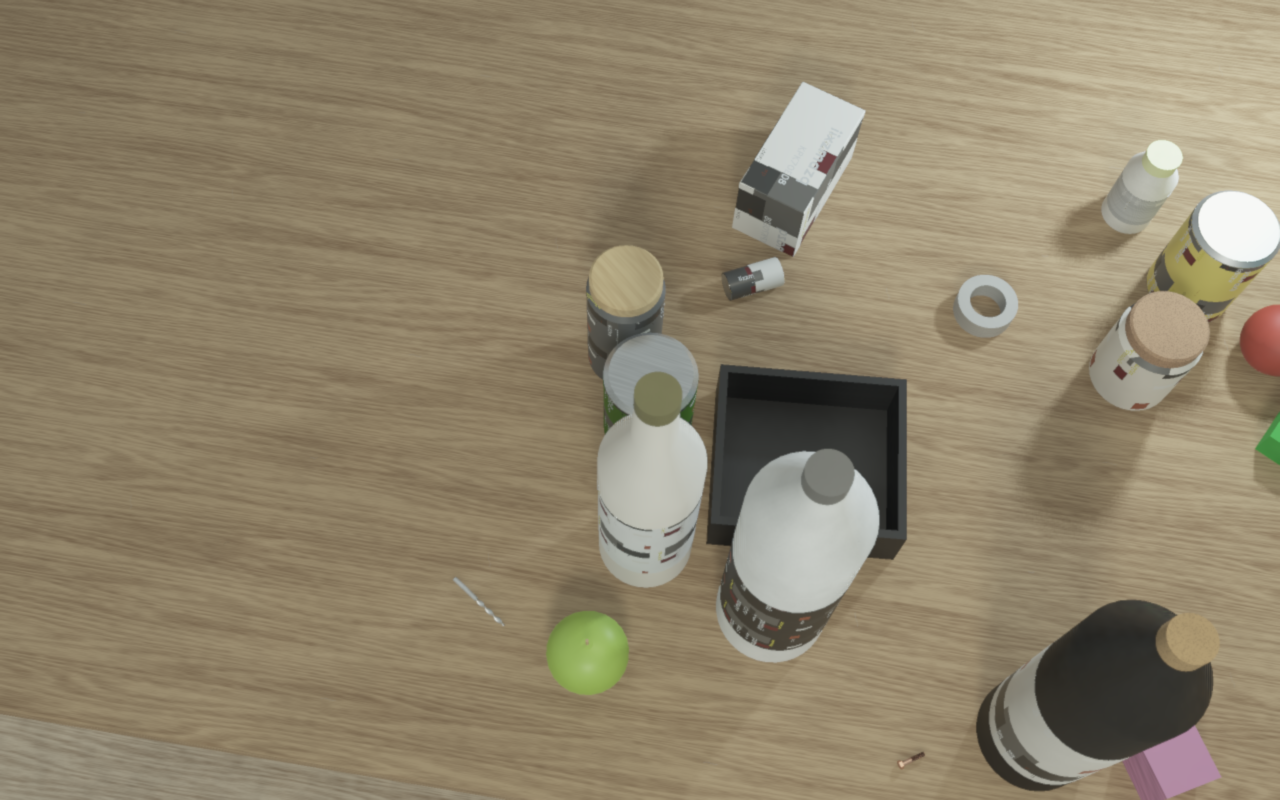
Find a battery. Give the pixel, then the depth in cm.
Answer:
(752, 279), 116.7 cm

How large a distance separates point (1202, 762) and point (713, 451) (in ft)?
1.429

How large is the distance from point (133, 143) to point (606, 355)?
0.505m

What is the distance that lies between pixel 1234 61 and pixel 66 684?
1.194 metres

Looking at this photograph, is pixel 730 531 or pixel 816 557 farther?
pixel 730 531

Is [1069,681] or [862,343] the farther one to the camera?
[862,343]

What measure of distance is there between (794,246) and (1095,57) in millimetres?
382

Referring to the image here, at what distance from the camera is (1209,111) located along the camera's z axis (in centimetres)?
128.0

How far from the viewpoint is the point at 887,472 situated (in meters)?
1.116

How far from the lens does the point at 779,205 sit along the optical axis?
114.5 cm

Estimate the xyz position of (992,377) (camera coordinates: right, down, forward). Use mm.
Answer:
(306, -20, 1162)

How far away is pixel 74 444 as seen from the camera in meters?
1.118

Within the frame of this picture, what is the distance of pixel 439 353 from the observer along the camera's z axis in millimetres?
1159

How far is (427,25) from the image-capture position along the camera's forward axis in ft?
4.263

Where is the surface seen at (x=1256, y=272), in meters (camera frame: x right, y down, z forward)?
(0.509, -0.105, 1.104)

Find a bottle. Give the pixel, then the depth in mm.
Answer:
[795,553], 833 mm

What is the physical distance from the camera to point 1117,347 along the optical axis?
1097mm

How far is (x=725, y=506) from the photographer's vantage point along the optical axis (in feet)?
3.628

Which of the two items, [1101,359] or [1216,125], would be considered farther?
[1216,125]
